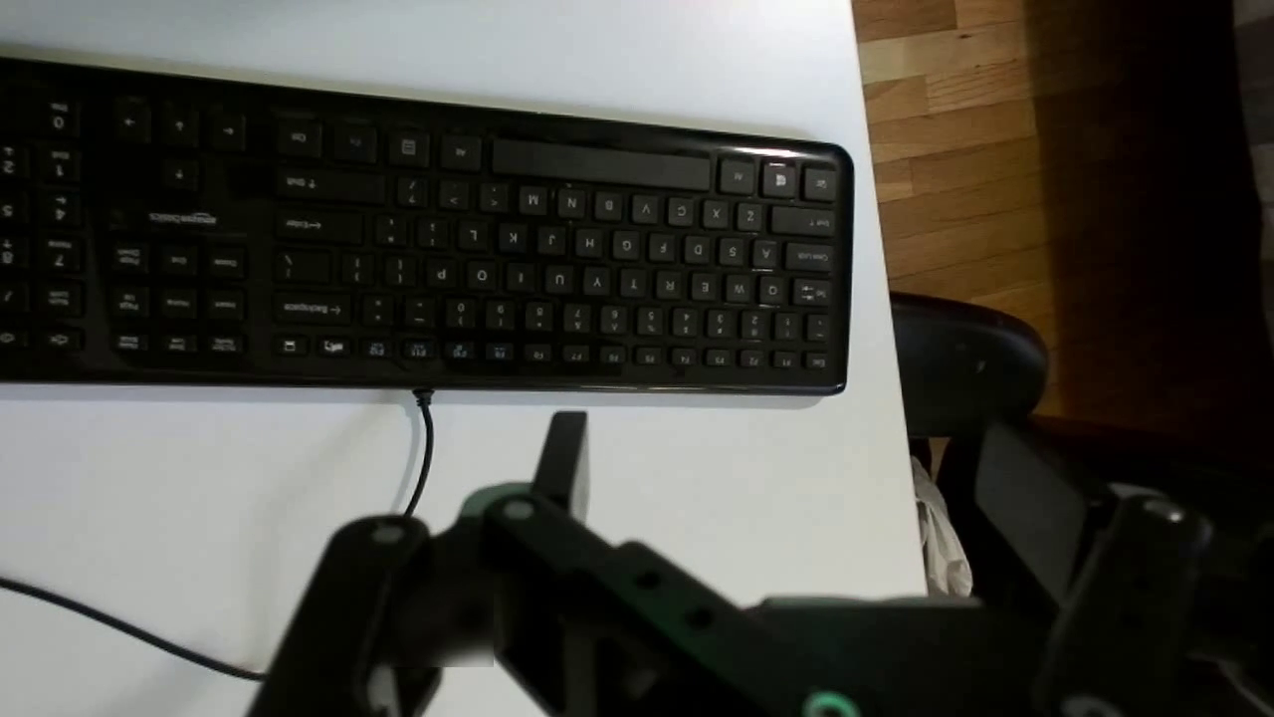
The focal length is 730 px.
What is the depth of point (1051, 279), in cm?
134.2
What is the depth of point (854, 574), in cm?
44.6
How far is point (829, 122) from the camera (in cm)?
40.8
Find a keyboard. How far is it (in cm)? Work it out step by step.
Pixel: (267, 235)
Edge pixels: (420, 387), (427, 102)
Apparent span = √((427 - 420)² + (387 - 102)²) = 285 px
True span ≈ 13.7 cm
Distance = focal length × true span / apparent span = 730 × 13.7 / 285 = 35.1 cm
